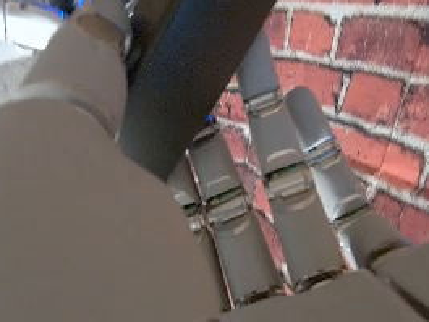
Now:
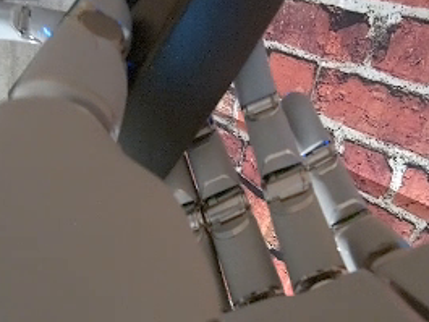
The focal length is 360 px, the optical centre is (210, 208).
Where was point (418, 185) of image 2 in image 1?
out of view
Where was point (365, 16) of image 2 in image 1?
out of view
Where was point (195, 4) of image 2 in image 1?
moved
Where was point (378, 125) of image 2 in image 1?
out of view
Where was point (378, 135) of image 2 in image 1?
out of view
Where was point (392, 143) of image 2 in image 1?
out of view
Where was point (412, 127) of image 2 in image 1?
out of view
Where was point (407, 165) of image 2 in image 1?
out of view
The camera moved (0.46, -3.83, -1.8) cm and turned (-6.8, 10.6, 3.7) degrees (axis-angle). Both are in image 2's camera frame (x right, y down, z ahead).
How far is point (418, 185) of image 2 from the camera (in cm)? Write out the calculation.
Same point in image 1: out of view, so can't triangulate
Depth ≈ 45.1 cm
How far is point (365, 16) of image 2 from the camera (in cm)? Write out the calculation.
Same point in image 1: out of view, so can't triangulate
Depth ≈ 45.3 cm
